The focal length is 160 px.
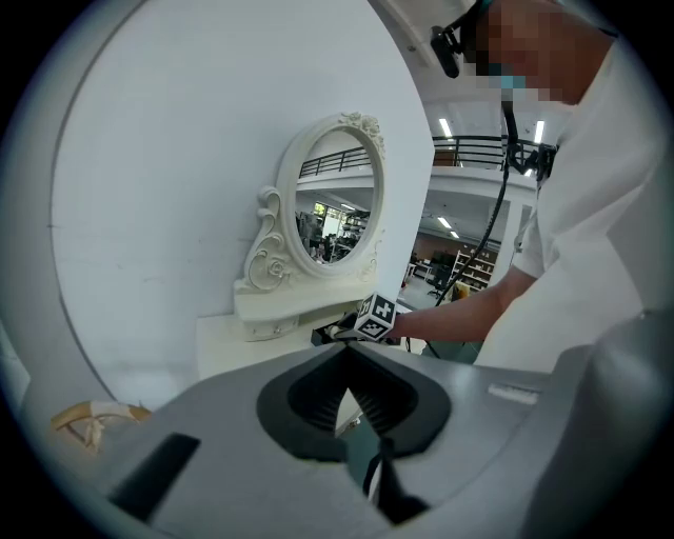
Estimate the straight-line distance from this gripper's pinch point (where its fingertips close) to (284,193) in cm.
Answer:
46.9

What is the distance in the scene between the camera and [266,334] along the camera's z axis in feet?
1.38

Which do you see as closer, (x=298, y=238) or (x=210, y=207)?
(x=210, y=207)

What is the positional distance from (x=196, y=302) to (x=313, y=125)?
0.70 metres

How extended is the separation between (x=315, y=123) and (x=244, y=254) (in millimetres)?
507

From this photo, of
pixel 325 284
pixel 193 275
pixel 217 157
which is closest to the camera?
pixel 217 157

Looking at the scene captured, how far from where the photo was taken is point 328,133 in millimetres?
462

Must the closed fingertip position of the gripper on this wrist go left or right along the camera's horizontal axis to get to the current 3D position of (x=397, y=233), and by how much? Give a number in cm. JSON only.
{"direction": "right", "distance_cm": 39.5}

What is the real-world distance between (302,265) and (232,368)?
1.293 ft

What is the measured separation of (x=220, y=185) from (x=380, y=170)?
0.70m

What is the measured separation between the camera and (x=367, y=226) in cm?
83.6

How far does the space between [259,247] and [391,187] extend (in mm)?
775

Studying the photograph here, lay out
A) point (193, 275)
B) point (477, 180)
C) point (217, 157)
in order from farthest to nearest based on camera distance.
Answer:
point (477, 180)
point (193, 275)
point (217, 157)

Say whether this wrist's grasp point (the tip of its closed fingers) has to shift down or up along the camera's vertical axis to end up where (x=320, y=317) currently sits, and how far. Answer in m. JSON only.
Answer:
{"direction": "down", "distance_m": 0.154}

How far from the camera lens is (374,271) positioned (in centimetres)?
92.9

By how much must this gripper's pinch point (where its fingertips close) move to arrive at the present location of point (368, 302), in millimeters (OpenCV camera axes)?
(57, 28, 254)

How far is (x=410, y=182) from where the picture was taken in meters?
0.99

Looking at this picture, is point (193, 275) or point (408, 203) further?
point (408, 203)

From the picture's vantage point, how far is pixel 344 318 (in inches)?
18.88

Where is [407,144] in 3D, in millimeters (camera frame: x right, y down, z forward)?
(433, -805, 829)

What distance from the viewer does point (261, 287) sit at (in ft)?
1.63

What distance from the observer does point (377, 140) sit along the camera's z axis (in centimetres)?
59.8

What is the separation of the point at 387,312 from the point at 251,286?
1.367ft

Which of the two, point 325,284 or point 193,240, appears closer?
point 193,240

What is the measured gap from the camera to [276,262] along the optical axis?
496 mm

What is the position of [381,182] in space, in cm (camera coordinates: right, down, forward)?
(21.5, -44.6, 75.0)

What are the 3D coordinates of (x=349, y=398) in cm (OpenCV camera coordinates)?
(2.1, 31.9, 32.2)
